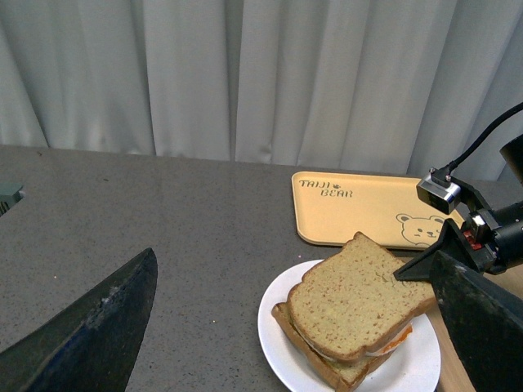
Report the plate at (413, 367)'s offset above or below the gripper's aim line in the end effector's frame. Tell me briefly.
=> Approximately 25.1 centimetres down.
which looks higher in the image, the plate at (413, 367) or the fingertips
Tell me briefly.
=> The fingertips are higher in the image.
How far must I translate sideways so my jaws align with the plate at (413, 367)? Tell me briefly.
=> Around 15.0 centimetres right.
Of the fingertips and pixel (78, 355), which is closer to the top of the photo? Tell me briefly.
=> The fingertips are closer to the top edge than pixel (78, 355).
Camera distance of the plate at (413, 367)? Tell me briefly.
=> Somewhere near 33.8 centimetres.
